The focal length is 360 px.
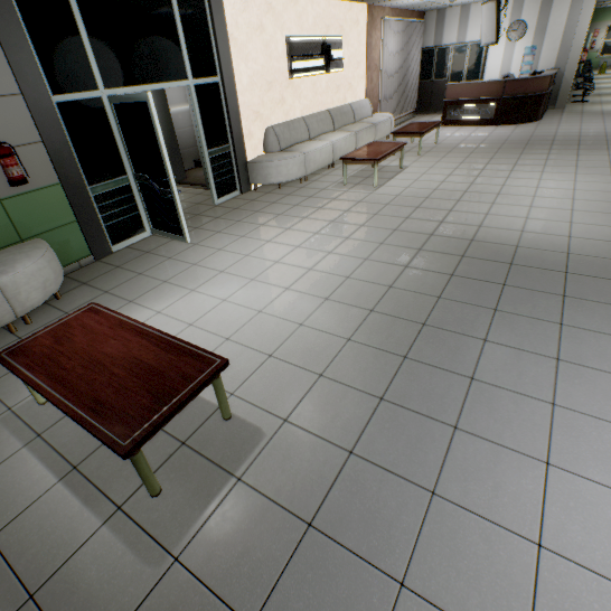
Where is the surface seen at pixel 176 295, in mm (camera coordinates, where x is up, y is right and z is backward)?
(112, -1499, -4051)

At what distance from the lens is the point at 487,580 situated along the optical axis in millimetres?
1690

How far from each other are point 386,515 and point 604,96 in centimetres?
1873

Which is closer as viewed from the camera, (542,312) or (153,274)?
(542,312)

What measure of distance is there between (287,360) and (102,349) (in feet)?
4.59

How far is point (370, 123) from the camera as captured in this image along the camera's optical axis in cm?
985

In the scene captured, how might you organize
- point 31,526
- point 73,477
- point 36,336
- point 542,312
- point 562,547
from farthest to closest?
point 542,312
point 36,336
point 73,477
point 31,526
point 562,547

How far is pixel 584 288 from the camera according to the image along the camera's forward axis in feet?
11.8

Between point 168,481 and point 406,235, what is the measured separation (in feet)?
13.5

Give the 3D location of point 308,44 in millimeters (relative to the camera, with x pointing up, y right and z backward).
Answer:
(5773, 38, -7917)

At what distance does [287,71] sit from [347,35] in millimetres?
2955

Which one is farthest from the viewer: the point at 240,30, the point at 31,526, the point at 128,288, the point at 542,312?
the point at 240,30

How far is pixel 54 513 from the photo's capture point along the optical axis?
2.04 metres

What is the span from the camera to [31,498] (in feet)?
6.95

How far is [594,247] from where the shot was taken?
4.27 metres

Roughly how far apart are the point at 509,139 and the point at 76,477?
36.7ft

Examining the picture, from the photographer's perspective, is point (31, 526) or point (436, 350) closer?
point (31, 526)

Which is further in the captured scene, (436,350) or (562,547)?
(436,350)

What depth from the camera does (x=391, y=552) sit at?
5.90ft

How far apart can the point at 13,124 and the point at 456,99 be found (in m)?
11.6

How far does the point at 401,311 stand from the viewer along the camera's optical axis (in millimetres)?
3492

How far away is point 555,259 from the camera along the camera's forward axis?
13.5 feet

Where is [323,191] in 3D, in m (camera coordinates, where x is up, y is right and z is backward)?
(2.21, 0.34, -6.98)
